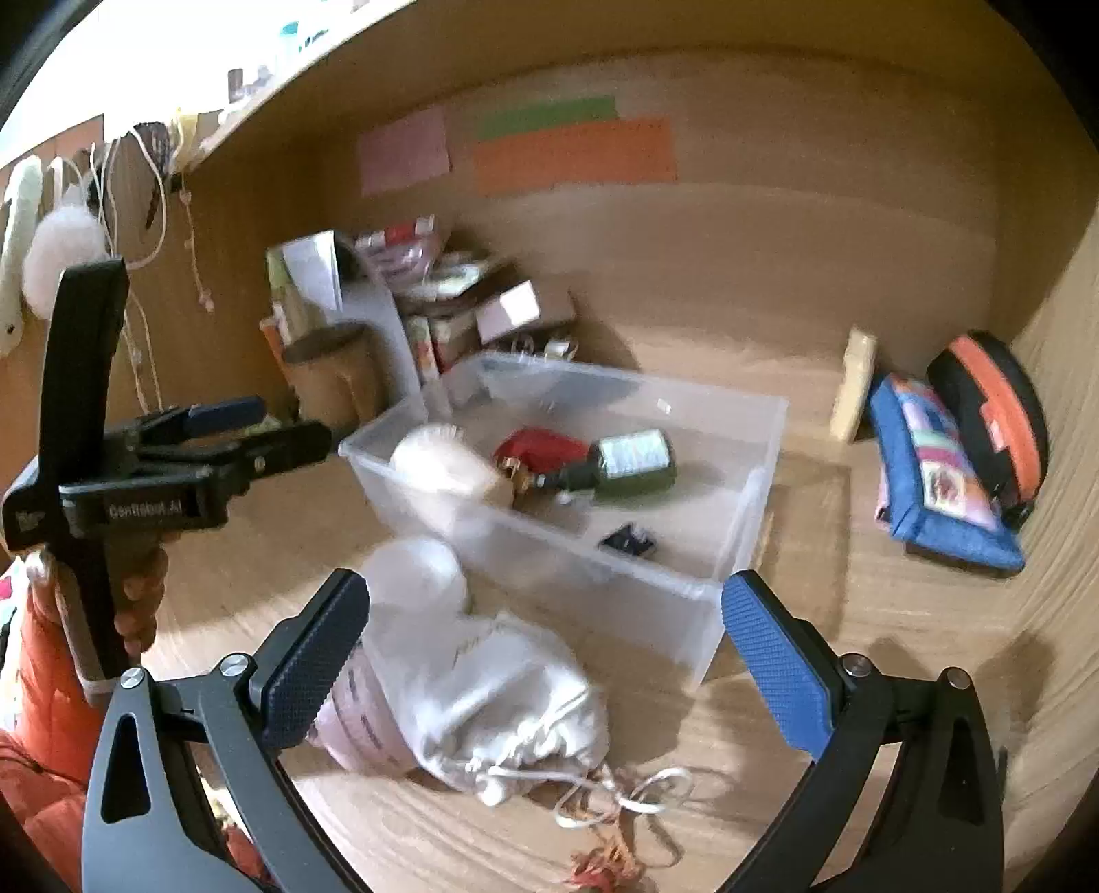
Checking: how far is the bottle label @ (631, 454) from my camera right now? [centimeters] 27.3 centimeters
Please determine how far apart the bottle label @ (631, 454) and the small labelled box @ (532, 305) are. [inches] 6.9 inches
